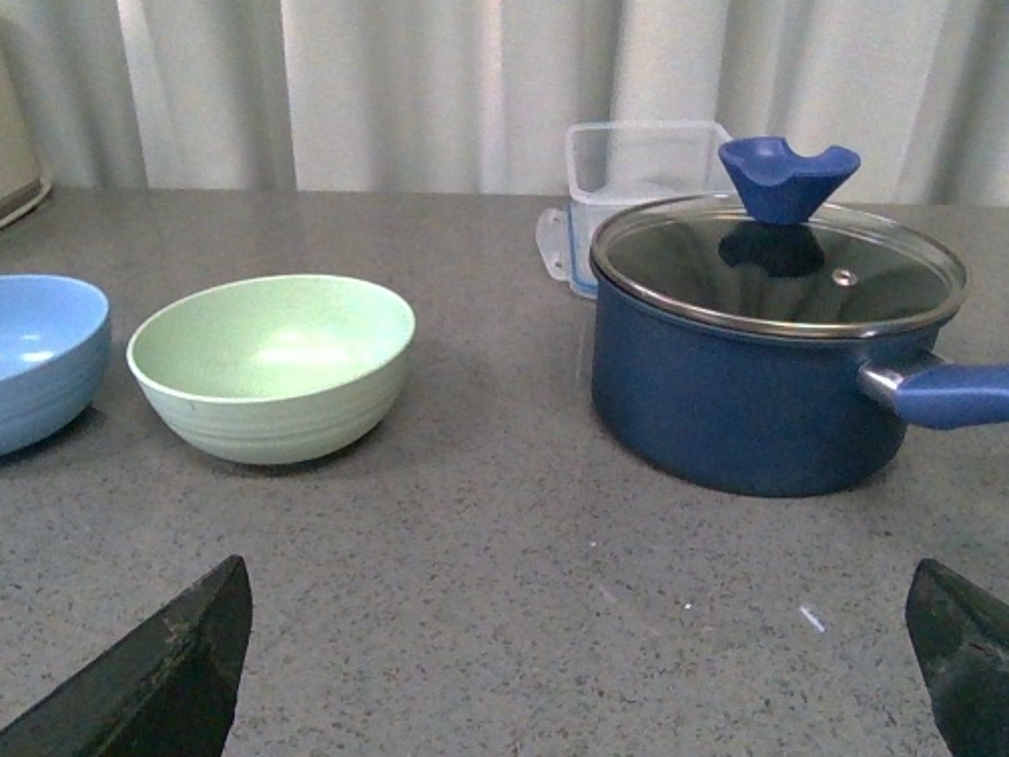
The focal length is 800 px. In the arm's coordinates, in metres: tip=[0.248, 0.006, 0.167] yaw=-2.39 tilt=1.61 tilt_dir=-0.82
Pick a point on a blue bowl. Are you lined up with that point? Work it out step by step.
Blue bowl: at (1, 388)
Spot straight below the gripper: below the picture
Error right in the picture ≈ -0.230 m
Error up in the picture ≈ 0.230 m
Picture right, in the arm's axes = (cos(yaw), sin(yaw)) = (cos(-2.39), sin(-2.39)) = (-0.731, -0.683)
Picture up, in the arm's axes = (-sin(yaw), cos(yaw)) = (0.683, -0.731)
Move = error right * picture right + error up * picture up = -0.230 * (-0.731, -0.683) + 0.230 * (0.683, -0.731) = (0.325, -0.011) m
New position = tip + move = (0.248, 0.006) + (0.325, -0.011) = (0.573, -0.005) m
Length of the move = sqrt(0.325^2 + (-0.011)^2) = 0.325 m
Lined up (within 0.02 m)? 0.325 >= 0.02, so no
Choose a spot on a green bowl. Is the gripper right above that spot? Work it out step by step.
Green bowl: at (277, 368)
Spot straight below the gripper: below the picture
Error right in the picture ≈ -0.135 m
Error up in the picture ≈ 0.317 m
Picture right, in the arm's axes = (cos(yaw), sin(yaw)) = (cos(-2.39), sin(-2.39)) = (-0.731, -0.683)
Picture up, in the arm's axes = (-sin(yaw), cos(yaw)) = (0.683, -0.731)
Move = error right * picture right + error up * picture up = -0.135 * (-0.731, -0.683) + 0.317 * (0.683, -0.731) = (0.315, -0.140) m
New position = tip + move = (0.248, 0.006) + (0.315, -0.140) = (0.563, -0.134) m
Length of the move = sqrt(0.315^2 + (-0.140)^2) = 0.345 m
Lined up (within 0.02 m)? 0.345 >= 0.02, so no
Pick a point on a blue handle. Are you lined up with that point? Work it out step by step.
Blue handle: at (941, 398)
Spot straight below the gripper: below the picture
Error right in the picture ≈ 0.152 m
Error up in the picture ≈ 0.182 m
Picture right, in the arm's axes = (cos(yaw), sin(yaw)) = (cos(-2.39), sin(-2.39)) = (-0.731, -0.683)
Picture up, in the arm's axes = (-sin(yaw), cos(yaw)) = (0.683, -0.731)
Move = error right * picture right + error up * picture up = 0.152 * (-0.731, -0.683) + 0.182 * (0.683, -0.731) = (0.013, -0.237) m
New position = tip + move = (0.248, 0.006) + (0.013, -0.237) = (0.261, -0.231) m
Length of the move = sqrt(0.013^2 + (-0.237)^2) = 0.237 m
Lined up (within 0.02 m)? 0.237 >= 0.02, so no
